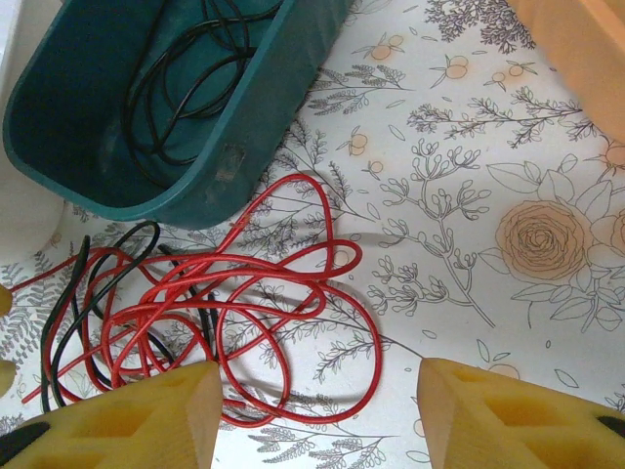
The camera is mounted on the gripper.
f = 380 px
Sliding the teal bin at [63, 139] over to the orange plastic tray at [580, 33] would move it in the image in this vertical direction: up.
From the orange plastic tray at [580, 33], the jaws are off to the left as seen in the photo.
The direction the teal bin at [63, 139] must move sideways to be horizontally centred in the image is right.
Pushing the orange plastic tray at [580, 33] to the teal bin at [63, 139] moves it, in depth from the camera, farther
